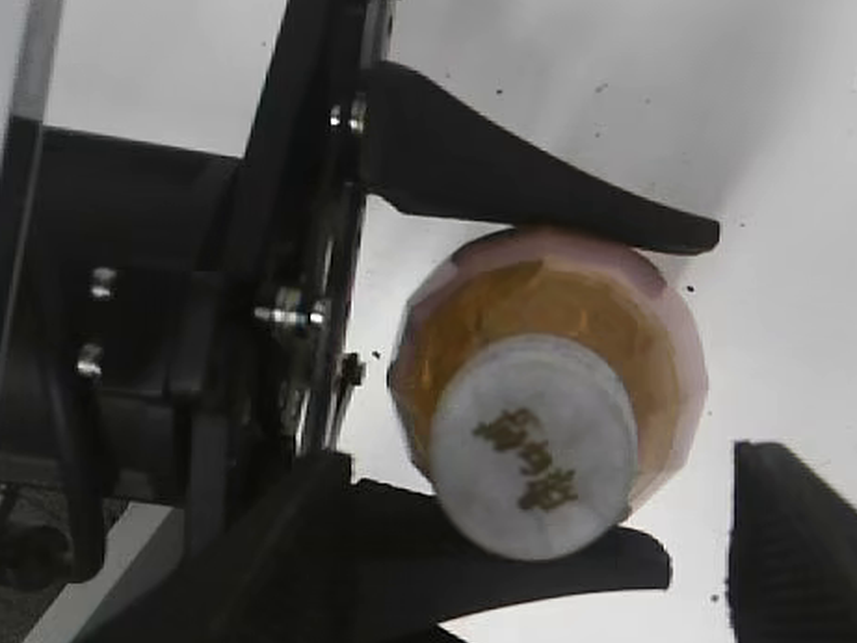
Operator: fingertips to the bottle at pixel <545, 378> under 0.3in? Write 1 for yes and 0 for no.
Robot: 0
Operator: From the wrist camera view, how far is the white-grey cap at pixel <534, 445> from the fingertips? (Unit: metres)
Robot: Close to 0.010m.
